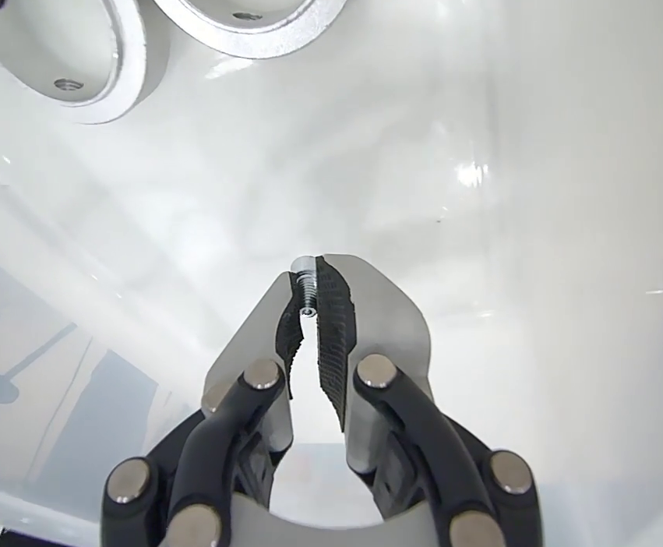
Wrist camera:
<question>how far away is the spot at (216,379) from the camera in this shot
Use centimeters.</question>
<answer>9.1</answer>
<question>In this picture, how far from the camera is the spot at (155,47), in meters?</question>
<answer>0.097</answer>
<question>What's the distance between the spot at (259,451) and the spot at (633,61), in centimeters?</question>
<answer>12.9</answer>
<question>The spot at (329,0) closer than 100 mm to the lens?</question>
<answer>yes</answer>
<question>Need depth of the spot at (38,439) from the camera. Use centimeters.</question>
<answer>15.6</answer>
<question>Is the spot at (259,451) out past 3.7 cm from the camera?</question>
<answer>yes</answer>
